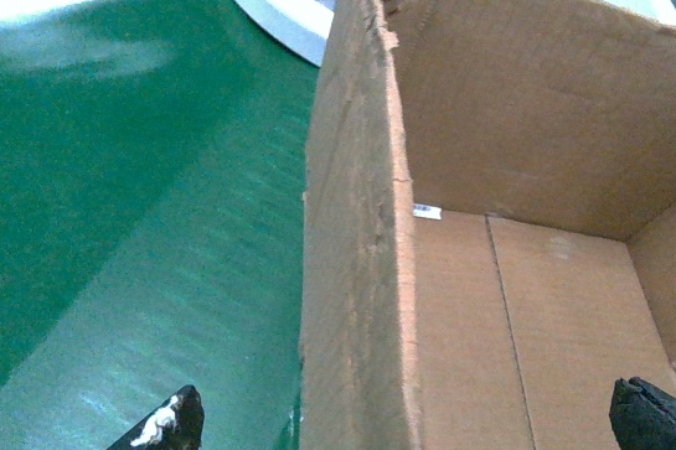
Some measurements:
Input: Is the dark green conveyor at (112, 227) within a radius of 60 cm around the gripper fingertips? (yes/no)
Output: Yes.
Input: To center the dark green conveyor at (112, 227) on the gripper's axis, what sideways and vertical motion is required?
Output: 18.4 cm to the left and 6.8 cm down.
